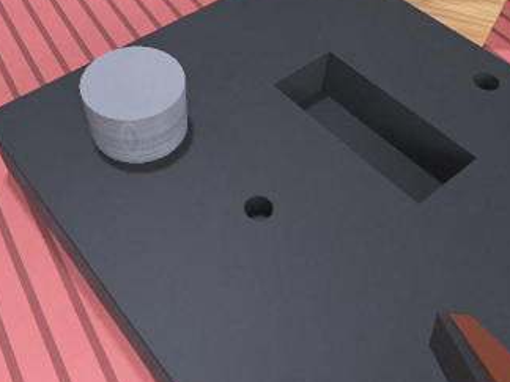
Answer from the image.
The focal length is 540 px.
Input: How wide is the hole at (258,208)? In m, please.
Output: 0.009
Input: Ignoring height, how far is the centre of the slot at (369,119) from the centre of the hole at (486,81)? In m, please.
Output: 0.050
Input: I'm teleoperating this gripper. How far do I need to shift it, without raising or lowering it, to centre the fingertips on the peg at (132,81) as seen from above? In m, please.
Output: 0.088
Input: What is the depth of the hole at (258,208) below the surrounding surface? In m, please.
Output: 0.009
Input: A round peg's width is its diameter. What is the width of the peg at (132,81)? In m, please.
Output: 0.034
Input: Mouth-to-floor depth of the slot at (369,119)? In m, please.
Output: 0.021
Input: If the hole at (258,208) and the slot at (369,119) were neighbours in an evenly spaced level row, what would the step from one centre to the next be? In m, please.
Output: 0.055
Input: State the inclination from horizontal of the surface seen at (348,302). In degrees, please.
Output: 0
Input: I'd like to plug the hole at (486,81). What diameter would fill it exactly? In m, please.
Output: 0.010
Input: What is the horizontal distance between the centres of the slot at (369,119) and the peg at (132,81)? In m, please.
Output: 0.081
